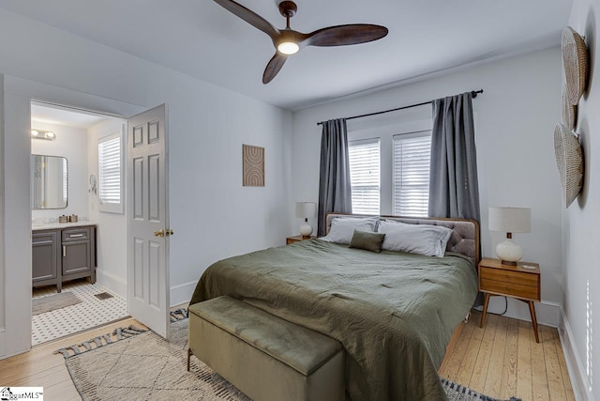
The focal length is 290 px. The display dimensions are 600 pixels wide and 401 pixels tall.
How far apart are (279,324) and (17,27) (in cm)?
323

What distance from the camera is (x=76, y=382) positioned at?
2.06 metres

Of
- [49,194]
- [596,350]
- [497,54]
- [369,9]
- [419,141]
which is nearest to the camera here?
[596,350]

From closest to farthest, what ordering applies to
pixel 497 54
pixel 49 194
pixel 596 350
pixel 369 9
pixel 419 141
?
pixel 596 350, pixel 369 9, pixel 497 54, pixel 419 141, pixel 49 194

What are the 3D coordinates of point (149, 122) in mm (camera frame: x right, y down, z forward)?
(-1485, -768, 2836)

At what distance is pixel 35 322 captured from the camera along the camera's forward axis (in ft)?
9.98

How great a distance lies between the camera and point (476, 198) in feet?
10.7

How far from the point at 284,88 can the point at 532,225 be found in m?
3.42

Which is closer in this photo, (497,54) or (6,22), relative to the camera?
(6,22)

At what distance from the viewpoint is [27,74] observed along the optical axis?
247 cm

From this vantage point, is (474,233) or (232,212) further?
(232,212)

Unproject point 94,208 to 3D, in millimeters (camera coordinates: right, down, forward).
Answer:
(-3287, 135, 4590)

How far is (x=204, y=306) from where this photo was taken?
2.15 meters

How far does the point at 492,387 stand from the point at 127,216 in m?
3.66

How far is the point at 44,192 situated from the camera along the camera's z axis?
4473 millimetres

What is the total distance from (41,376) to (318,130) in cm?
430

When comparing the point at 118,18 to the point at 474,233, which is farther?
the point at 474,233

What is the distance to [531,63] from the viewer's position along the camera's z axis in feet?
9.96

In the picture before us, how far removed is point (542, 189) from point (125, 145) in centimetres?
491

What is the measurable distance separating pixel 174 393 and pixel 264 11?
116 inches

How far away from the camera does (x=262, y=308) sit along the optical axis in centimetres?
214

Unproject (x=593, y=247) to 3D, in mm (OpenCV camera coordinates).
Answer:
(1595, 254, 1560)

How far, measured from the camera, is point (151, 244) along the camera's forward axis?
2.85 meters
